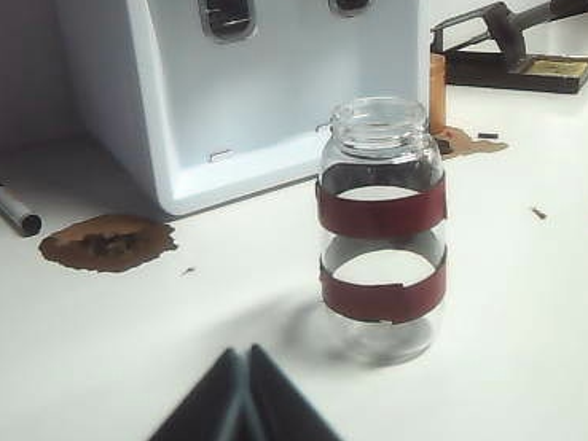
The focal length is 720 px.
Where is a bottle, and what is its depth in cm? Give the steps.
Position in the image: (380, 188)
Edges: (380, 97), (380, 362)
Apparent span = 362 - 97 = 265 px
Actual span ≈ 13.8 cm
Depth = focal length · actual span / apparent span = 720 · 13.8 / 265 = 37.5 cm
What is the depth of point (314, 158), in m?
0.597
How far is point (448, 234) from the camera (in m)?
0.492
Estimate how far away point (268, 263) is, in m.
0.495
